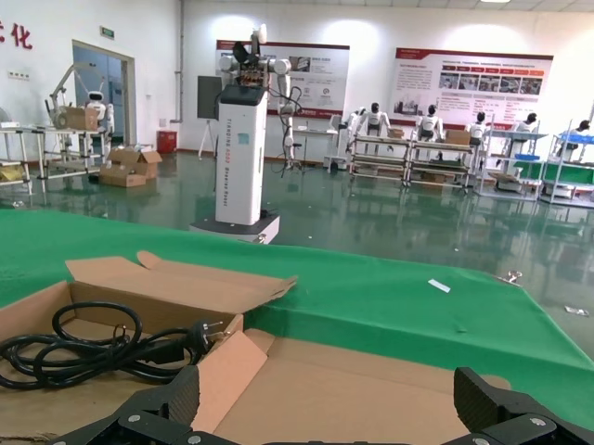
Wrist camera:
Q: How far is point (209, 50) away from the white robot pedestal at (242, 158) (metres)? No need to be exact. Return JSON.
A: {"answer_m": 4.9}
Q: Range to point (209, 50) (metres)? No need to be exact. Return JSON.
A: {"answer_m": 6.5}
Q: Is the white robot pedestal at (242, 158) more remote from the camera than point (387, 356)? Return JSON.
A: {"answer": true}
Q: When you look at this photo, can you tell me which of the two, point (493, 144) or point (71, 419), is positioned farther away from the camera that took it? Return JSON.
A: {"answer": "point (493, 144)"}
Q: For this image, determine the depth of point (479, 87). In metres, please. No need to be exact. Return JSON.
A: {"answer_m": 6.0}
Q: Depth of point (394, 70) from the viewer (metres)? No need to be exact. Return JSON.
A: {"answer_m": 6.1}
